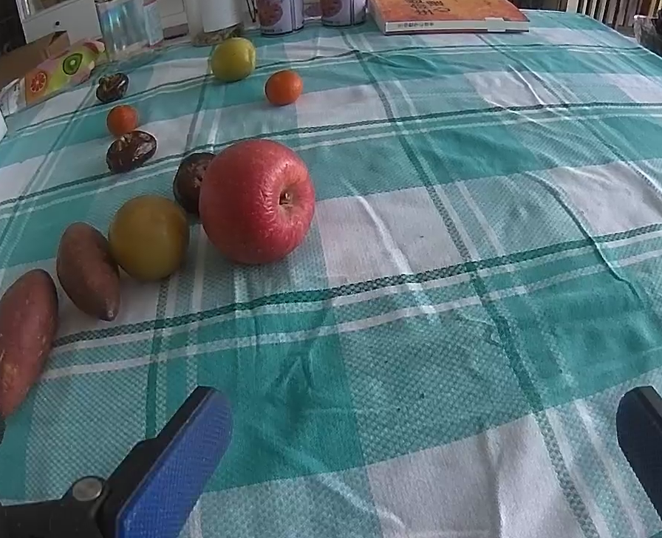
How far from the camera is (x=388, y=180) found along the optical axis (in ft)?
1.017

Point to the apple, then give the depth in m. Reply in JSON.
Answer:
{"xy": [255, 201], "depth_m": 0.224}

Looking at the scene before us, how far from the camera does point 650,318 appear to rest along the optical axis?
0.669 ft

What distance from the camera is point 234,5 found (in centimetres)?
54.8

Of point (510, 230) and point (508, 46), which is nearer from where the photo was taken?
point (510, 230)

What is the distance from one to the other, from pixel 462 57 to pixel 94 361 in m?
0.469

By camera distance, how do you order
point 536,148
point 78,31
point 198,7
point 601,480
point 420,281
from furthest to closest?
point 78,31 > point 198,7 > point 536,148 > point 420,281 > point 601,480

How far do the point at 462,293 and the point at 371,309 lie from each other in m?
0.050

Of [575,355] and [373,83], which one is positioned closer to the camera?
[575,355]

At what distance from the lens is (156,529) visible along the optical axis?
0.249 feet

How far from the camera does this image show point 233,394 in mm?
208

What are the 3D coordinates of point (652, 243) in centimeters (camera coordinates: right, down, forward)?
(20.6, -1.6, 24.2)

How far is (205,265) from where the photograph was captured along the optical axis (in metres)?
0.269

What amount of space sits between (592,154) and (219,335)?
0.309m

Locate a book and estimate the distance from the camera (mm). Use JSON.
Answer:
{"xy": [442, 9], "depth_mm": 539}

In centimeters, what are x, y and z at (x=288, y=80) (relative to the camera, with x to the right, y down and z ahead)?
(-4.4, -17.1, 39.4)

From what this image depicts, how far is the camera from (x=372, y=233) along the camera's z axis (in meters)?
0.274

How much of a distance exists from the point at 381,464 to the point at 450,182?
0.201 m

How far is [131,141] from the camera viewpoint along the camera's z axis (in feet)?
1.157

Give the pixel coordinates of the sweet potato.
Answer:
(20,338)
